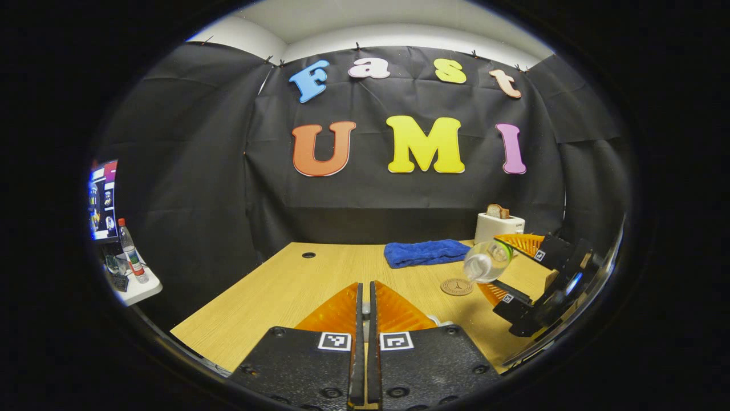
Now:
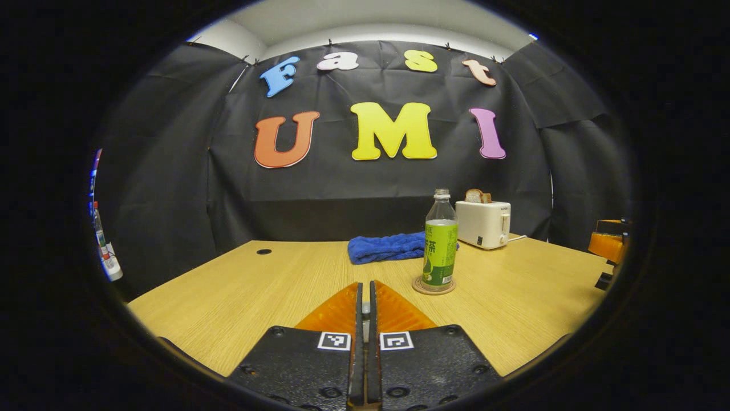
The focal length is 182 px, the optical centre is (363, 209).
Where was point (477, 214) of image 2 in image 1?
[495, 228]
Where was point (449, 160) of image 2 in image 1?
[475, 175]
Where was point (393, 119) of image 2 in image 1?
[426, 133]
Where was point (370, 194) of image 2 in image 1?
[404, 205]
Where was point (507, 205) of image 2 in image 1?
[522, 222]
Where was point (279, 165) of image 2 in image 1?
[319, 174]
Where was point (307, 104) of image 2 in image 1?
[342, 113]
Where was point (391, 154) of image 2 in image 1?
[424, 168]
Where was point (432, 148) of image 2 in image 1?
[461, 163]
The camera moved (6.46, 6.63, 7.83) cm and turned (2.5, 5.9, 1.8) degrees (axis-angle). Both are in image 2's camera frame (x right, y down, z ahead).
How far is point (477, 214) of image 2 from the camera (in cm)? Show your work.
In image 1: (495, 228)
Lens distortion: too large to triangulate
Depth ≈ 46.8 cm
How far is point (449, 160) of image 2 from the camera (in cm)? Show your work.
In image 1: (475, 175)
Lens distortion: too large to triangulate
Depth ≈ 62.1 cm
